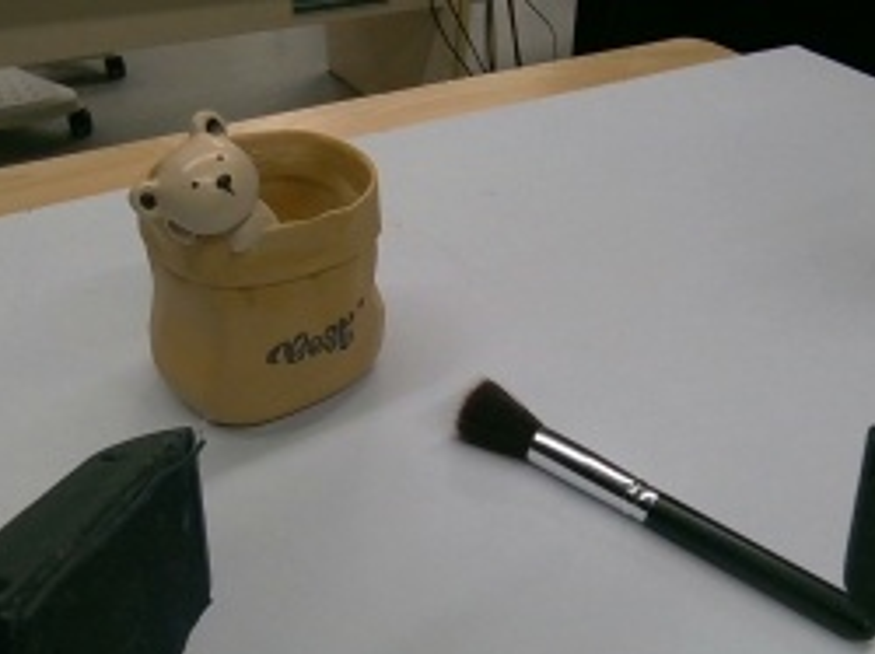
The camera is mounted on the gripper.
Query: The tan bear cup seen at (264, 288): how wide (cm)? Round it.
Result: 7 cm
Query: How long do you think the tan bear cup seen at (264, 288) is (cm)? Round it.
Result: 10 cm
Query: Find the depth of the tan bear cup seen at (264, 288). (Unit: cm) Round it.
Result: 23 cm
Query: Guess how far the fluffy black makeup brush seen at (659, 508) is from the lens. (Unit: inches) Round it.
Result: 10 in
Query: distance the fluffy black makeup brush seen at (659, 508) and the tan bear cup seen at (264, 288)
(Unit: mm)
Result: 143 mm
